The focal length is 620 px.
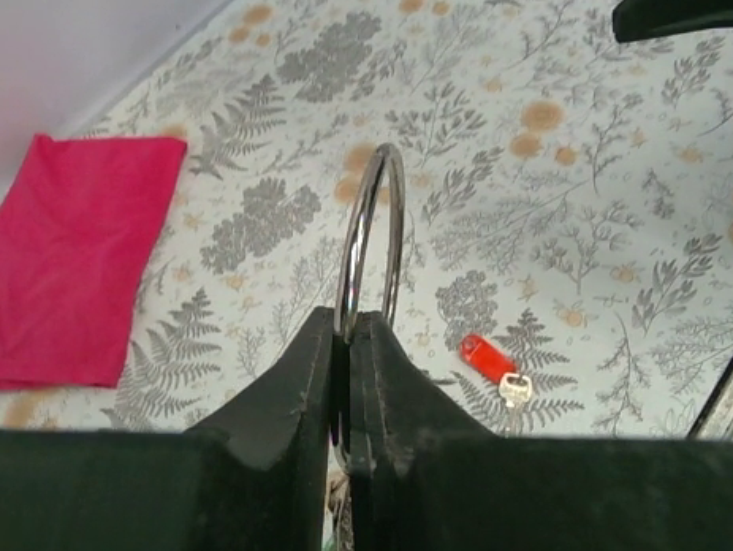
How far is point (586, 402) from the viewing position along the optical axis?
0.467 metres

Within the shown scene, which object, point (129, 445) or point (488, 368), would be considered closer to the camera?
point (129, 445)

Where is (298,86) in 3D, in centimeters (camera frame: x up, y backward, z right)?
(21.8, -69.9, -7.9)

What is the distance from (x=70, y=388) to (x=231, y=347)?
15.7 cm

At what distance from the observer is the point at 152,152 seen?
26.24 inches

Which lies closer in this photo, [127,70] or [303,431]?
[303,431]

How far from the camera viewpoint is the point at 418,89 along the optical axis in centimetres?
65.7

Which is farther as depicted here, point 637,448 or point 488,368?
point 488,368

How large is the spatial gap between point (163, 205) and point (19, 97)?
0.766 ft

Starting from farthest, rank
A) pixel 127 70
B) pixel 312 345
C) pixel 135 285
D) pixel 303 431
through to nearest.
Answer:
pixel 127 70
pixel 135 285
pixel 312 345
pixel 303 431

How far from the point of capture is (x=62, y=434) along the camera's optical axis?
0.034 m

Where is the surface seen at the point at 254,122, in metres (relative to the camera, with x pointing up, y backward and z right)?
(0.172, -0.684, -0.127)

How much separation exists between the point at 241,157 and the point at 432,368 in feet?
1.046

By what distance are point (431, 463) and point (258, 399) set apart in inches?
2.35

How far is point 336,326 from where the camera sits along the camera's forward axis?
0.419 feet

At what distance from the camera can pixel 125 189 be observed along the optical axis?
64.5 centimetres

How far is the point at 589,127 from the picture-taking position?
0.588 m

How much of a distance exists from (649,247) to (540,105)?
0.615ft

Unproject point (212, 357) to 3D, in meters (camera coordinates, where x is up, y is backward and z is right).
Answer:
(-0.072, -0.549, -0.137)

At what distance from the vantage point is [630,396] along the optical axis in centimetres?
46.2

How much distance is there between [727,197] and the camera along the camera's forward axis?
524 mm

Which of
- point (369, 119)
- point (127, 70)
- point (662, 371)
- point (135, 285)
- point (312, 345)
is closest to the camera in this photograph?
point (312, 345)

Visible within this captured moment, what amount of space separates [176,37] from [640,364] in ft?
2.233
